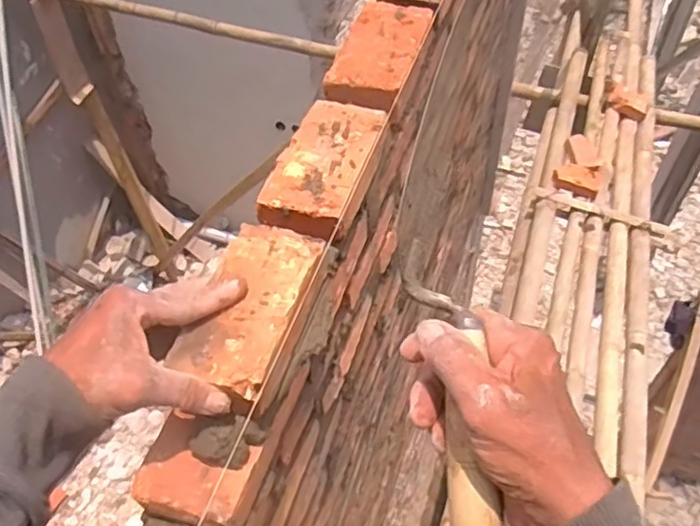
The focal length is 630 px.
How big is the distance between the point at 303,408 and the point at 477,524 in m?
0.24

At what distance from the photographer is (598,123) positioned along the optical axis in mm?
1847

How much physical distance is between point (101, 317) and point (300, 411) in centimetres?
20.3

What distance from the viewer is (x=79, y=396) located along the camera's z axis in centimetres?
38.5

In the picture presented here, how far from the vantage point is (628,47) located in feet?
6.53

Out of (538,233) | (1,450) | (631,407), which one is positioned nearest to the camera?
(1,450)

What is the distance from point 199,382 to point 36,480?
0.360ft

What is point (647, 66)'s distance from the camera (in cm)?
193.1

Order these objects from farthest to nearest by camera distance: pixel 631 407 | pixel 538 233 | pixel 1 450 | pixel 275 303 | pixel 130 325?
pixel 538 233 > pixel 631 407 > pixel 275 303 > pixel 130 325 > pixel 1 450

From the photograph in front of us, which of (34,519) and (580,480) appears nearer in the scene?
(580,480)

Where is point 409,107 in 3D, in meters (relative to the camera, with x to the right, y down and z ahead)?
(0.066, -0.172, 0.704)

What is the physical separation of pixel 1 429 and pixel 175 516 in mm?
133

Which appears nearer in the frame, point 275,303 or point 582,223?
point 275,303

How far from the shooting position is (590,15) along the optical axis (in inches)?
79.79

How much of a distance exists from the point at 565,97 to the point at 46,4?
1.87m

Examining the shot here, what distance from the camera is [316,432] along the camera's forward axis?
2.029 ft

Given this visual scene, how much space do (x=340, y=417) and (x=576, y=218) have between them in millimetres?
1203

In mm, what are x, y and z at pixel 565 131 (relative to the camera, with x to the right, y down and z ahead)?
(639, -389, 1871)

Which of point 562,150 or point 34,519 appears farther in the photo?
point 562,150

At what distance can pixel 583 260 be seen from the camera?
160.5cm

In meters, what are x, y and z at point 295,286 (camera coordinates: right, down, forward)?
(-0.040, 0.017, 0.472)

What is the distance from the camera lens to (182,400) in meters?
0.42

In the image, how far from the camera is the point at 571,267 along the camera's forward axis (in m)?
1.59
